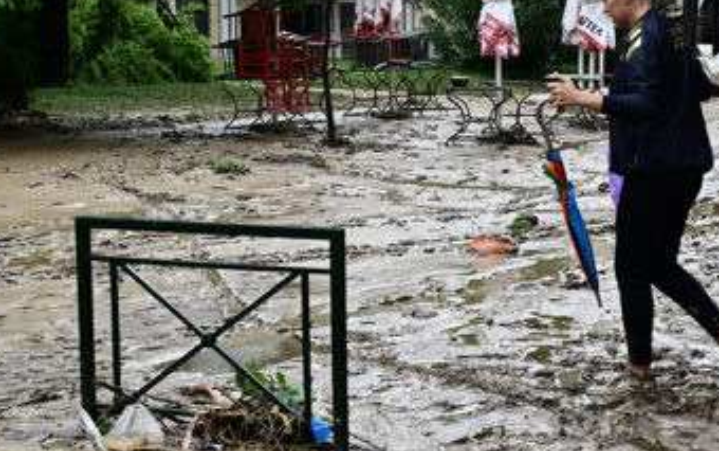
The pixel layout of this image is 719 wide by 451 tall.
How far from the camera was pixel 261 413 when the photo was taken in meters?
5.70

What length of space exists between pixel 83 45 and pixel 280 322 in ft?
67.7

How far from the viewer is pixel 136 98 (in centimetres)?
2406

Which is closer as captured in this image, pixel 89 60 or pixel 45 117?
pixel 45 117

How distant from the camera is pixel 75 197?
13519 millimetres

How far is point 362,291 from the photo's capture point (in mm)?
9089

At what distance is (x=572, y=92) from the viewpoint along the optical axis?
580 centimetres

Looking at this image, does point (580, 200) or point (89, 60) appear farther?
point (89, 60)

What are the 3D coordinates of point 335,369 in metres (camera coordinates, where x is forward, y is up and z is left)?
(5.28, -0.58, 0.10)

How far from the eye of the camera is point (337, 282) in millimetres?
5204

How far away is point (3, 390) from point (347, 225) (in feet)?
18.8

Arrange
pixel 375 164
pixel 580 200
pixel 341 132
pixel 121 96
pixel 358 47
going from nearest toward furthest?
pixel 580 200 < pixel 375 164 < pixel 341 132 < pixel 121 96 < pixel 358 47

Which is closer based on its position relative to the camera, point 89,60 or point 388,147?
point 388,147

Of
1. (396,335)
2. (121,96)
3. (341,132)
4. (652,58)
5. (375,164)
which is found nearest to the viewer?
(652,58)

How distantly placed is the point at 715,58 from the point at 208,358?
1971cm

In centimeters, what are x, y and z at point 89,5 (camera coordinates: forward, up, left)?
(2814, 464, 567)

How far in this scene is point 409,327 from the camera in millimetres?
7877

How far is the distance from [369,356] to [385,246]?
3.73 metres

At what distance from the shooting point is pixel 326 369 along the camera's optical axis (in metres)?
6.91

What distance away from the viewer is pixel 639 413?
5.79 metres

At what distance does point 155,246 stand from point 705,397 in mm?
5918

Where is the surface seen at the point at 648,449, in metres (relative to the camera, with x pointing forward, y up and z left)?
(5.32, -0.92, -1.18)

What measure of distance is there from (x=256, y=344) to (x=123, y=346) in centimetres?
75
